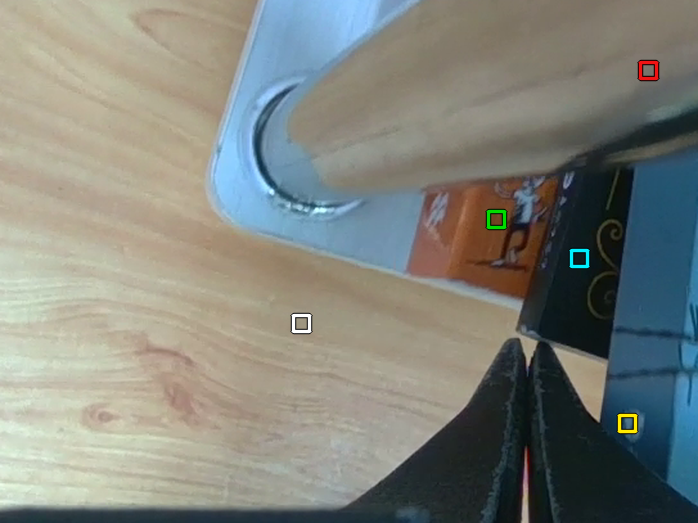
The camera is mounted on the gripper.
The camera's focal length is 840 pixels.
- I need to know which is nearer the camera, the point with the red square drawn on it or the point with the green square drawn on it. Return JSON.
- {"value": "point with the red square drawn on it"}
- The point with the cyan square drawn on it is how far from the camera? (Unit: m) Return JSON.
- {"value_m": 0.139}
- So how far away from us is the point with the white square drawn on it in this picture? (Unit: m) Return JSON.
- {"value_m": 0.250}
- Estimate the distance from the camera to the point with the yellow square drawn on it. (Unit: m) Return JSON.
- {"value_m": 0.115}
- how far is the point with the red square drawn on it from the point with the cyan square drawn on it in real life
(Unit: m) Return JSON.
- {"value_m": 0.079}
